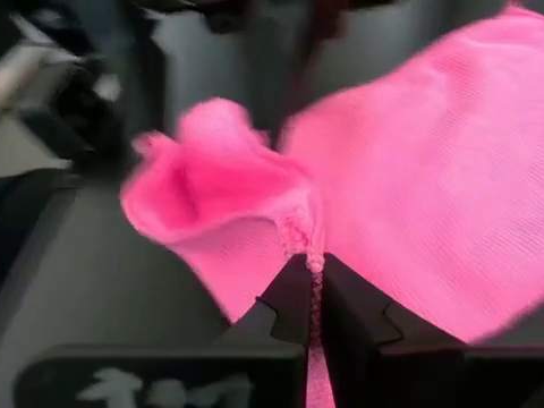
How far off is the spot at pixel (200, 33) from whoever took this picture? The camera is 30.9 cm from the spot at pixel (200, 33).
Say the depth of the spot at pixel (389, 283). Maybe 15.7 cm.
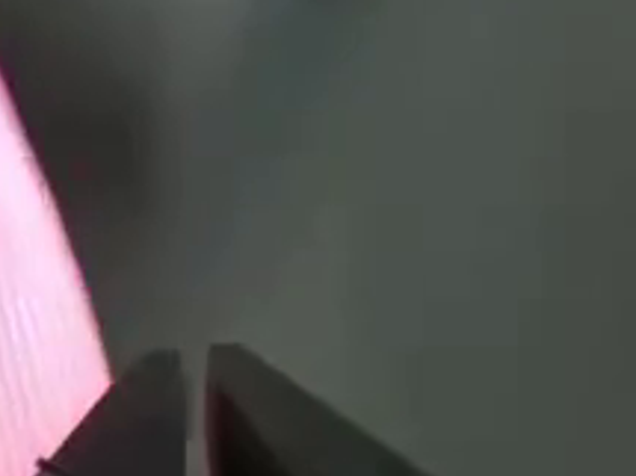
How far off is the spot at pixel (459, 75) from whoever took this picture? The camera is 26.6 cm from the spot at pixel (459, 75).
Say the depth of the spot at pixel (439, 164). Maybe 24.3 cm.
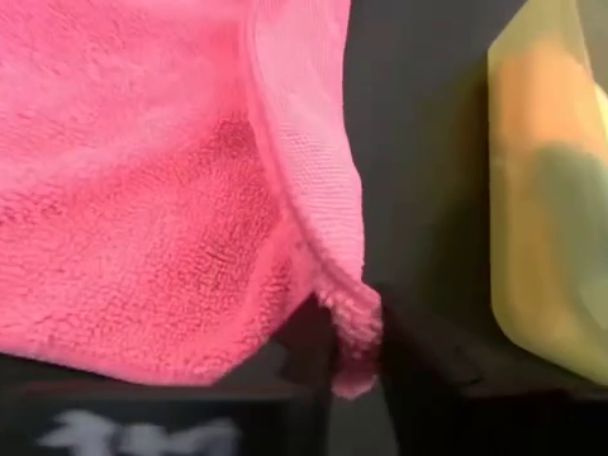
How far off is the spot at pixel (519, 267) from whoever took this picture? The camera is 18.4 cm from the spot at pixel (519, 267).
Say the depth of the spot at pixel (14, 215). Maybe 12.0 cm.
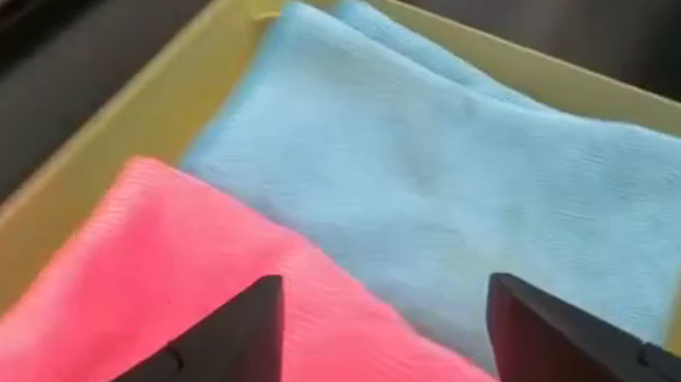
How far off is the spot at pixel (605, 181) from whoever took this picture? The camera is 16.8 cm from the spot at pixel (605, 181).
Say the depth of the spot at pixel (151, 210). Maybe 13.7 cm.
